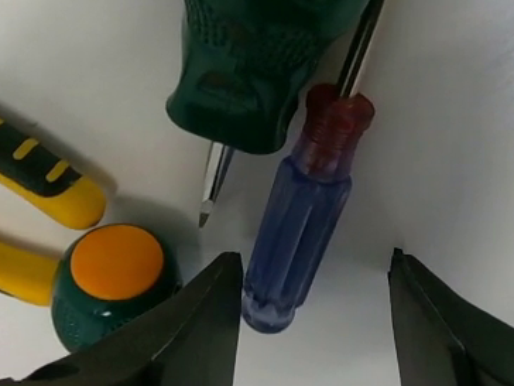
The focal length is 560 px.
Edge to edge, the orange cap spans 0.9 inches.
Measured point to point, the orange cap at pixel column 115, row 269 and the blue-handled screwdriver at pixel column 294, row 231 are 1.8 inches apart.
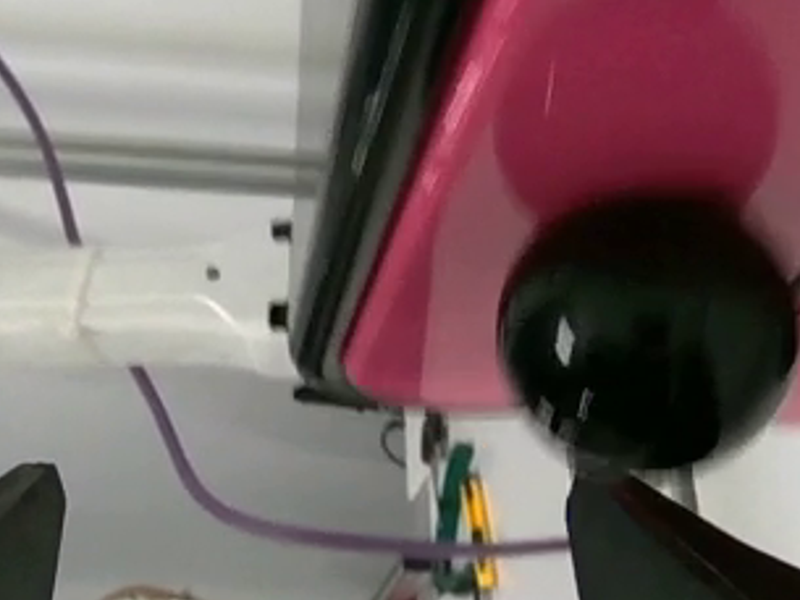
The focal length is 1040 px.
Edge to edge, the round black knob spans 1.1 inches.
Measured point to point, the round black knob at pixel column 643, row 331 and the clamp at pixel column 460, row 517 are 28.5 inches apart.
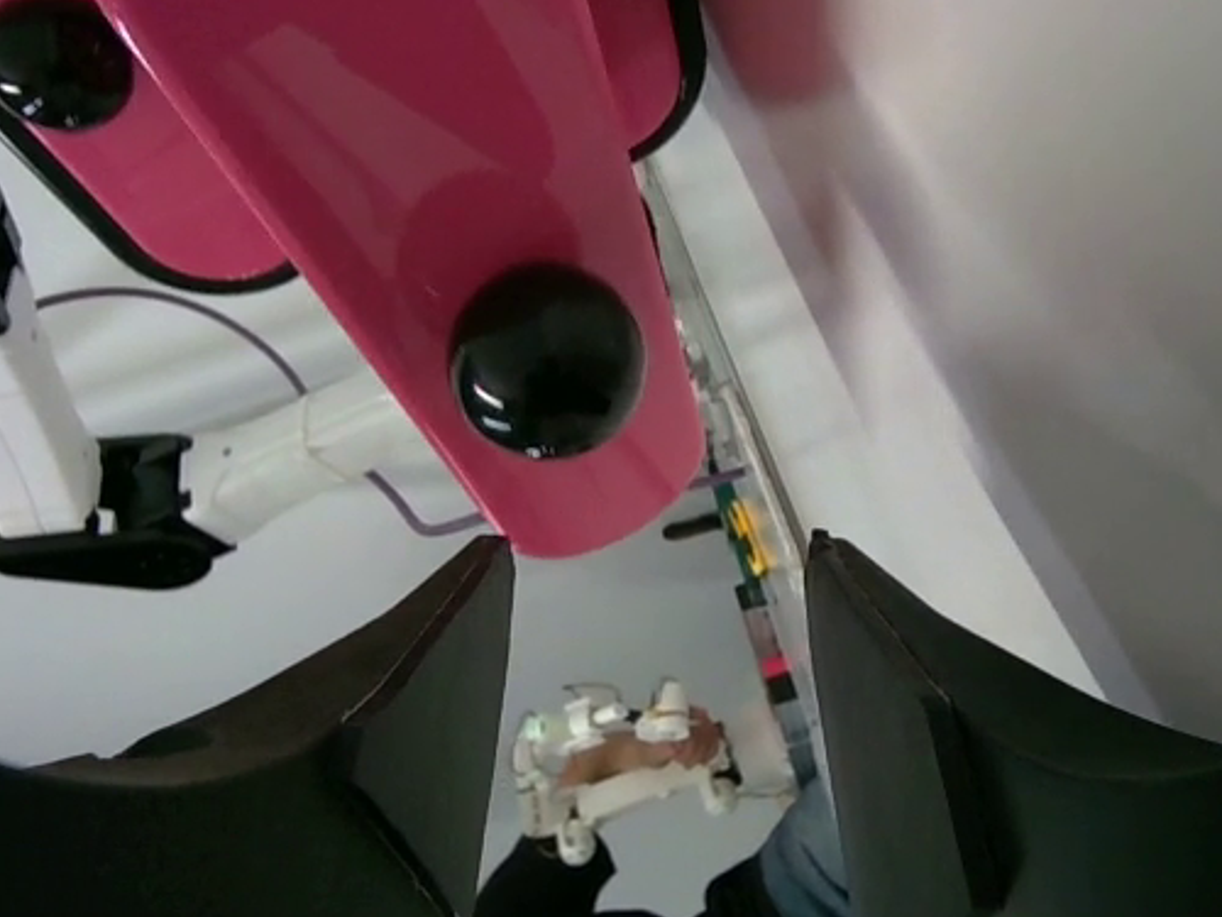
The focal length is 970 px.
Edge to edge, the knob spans 1.1 inches.
